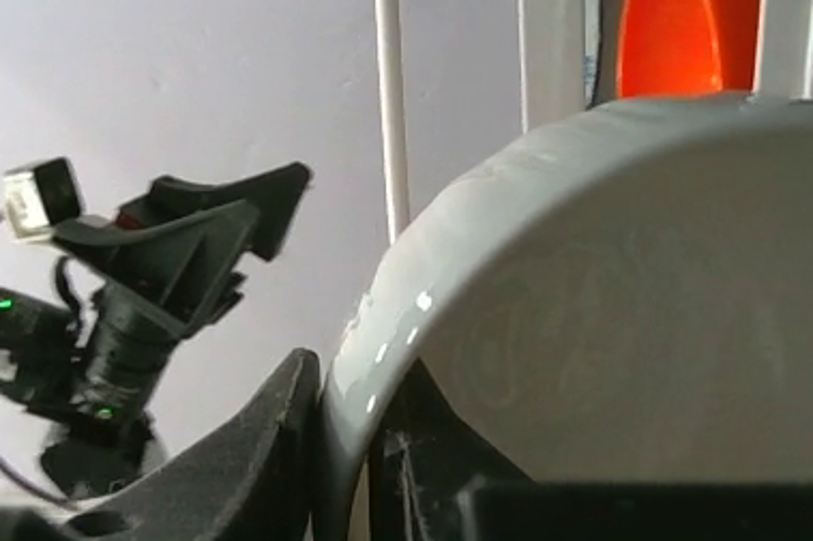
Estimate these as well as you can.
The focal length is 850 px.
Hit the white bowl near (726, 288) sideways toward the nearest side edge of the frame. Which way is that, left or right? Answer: right
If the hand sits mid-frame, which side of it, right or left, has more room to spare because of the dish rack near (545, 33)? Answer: left
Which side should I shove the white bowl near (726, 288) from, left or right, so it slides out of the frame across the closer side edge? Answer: left
